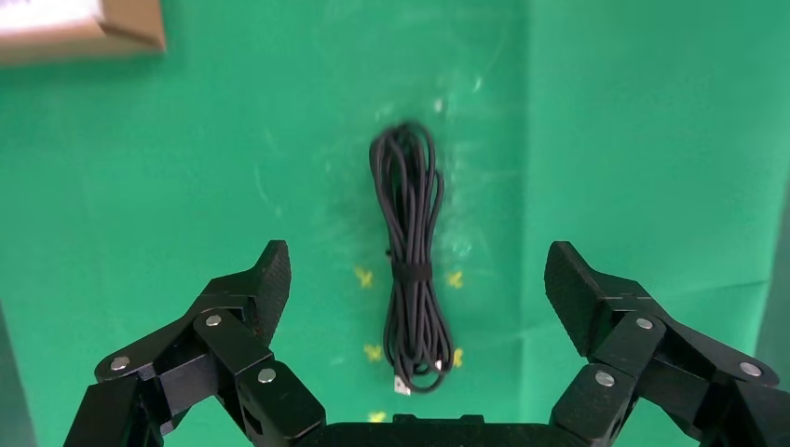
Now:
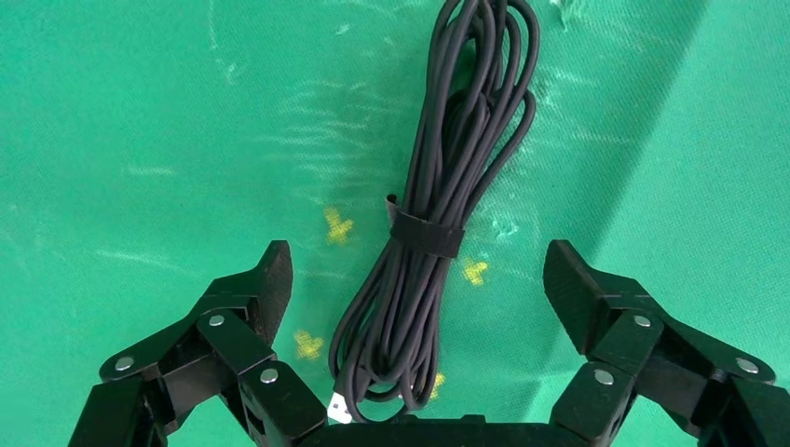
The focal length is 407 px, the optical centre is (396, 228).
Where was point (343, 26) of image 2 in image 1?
[326, 167]
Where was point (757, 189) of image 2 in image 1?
[619, 170]
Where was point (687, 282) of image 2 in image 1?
[599, 244]
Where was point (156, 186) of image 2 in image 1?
hidden
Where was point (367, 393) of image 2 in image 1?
[415, 372]
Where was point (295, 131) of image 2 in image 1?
[321, 232]
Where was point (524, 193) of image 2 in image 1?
[465, 223]
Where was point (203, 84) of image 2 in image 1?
[265, 223]
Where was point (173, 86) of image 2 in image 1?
[251, 229]
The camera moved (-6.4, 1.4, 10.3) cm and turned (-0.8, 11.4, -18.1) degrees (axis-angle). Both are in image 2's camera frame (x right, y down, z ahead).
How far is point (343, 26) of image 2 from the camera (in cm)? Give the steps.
Match in image 1: (326, 167)
Lens distortion: small
Without the rotation = (326, 167) rotated by (0.8, -11.4, 18.1) degrees = (265, 125)
Disparity in y = 125 - 26 = 99 px
Pixels from centre = 125 - 228 = -103 px
Depth = (focal length · move down - pixels from centre · move ahead) / disparity = (407 · 1.4 - (-103) · 10.3) / 99 = (569.8 - (-1060.9)) / 99 = 1630.7 / 99 = 16.5 cm
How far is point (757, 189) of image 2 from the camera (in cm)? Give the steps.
Match in image 1: (619, 170)
Lens distortion: small
Without the rotation = (619, 170) rotated by (0.8, -11.4, 18.1) degrees = (531, 224)
Disparity in x = 531 - 757 = -226 px
Pixels from centre = 531 - 396 = 135 px
Depth = (focal length · move right - pixels from centre · move ahead) / disparity = (407 · (-6.4) - 135 · 10.3) / (-226) = (-2604.8 - 1390.5) / (-226) = -3995.3 / (-226) = 17.7 cm
